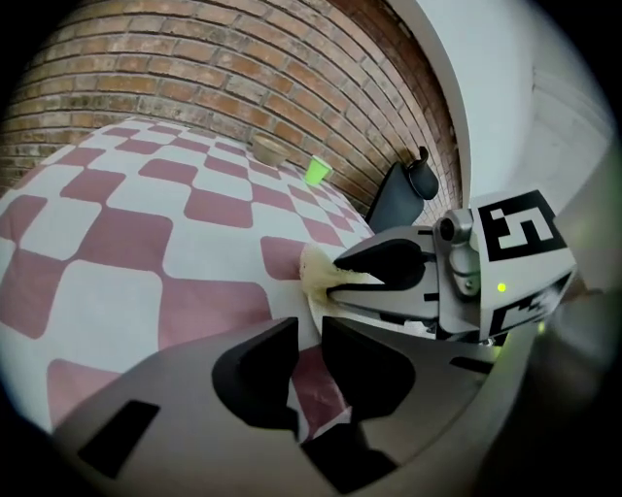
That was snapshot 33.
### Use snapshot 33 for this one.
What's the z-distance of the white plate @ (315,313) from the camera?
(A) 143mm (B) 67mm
A

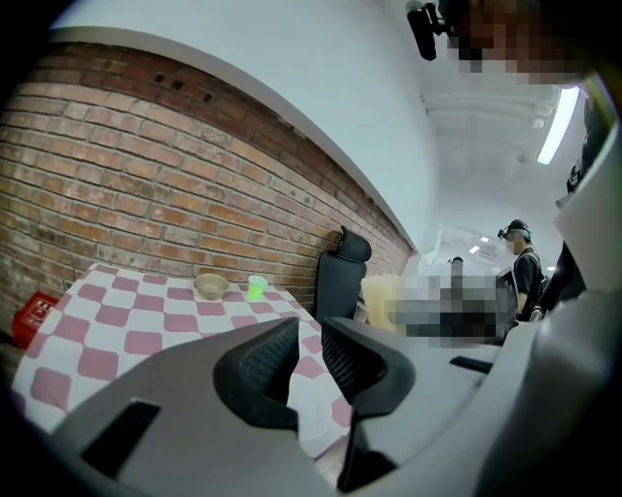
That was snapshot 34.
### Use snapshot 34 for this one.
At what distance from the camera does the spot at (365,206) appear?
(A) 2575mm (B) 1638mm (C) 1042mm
C

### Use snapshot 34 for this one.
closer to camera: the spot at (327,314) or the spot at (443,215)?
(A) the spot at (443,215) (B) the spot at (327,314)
B

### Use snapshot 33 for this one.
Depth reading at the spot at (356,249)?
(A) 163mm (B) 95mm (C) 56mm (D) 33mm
A

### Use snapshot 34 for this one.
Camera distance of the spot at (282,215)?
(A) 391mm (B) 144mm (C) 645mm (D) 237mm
C

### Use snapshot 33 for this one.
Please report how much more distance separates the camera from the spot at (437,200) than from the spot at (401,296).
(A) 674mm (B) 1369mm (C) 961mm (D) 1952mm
C

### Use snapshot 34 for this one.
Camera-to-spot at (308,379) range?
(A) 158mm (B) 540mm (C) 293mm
C

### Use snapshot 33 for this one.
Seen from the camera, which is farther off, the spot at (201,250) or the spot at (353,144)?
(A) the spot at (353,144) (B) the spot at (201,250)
A

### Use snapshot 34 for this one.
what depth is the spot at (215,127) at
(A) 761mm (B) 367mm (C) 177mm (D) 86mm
B

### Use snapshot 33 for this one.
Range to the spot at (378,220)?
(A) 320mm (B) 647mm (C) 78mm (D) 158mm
B

